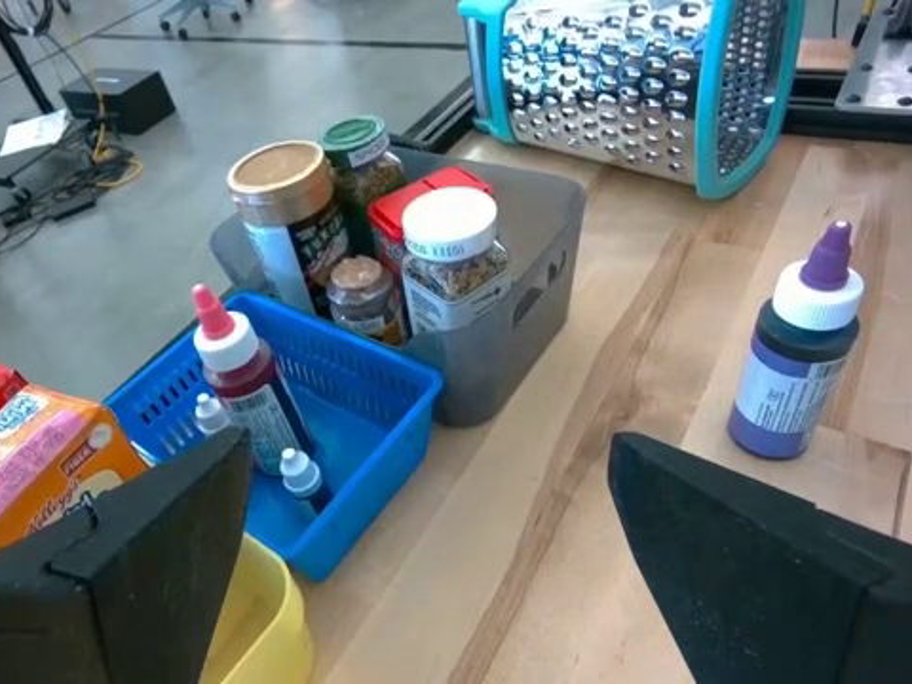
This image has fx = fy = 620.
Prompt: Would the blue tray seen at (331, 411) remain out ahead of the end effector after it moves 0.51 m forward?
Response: no

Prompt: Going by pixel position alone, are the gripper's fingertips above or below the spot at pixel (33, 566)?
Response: above

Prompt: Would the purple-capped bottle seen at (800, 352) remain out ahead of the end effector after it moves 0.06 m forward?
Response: yes

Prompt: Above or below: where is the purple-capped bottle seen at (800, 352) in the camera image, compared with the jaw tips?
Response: above

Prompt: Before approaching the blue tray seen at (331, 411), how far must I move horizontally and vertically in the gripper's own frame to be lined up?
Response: left: 0.037 m / down: 0.106 m

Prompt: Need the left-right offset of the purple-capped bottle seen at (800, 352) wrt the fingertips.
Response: right: 0.152 m

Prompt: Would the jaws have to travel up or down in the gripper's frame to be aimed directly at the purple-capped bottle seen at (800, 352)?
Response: down

